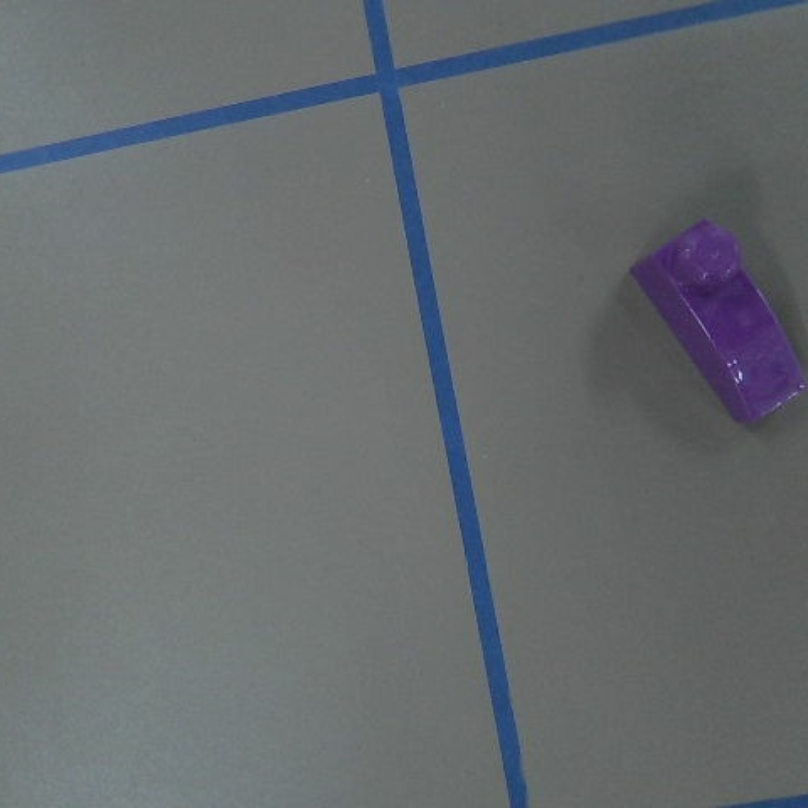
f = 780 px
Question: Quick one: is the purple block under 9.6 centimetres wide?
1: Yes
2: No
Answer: 1

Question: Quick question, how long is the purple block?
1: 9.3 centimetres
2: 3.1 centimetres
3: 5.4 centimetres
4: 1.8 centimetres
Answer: 1

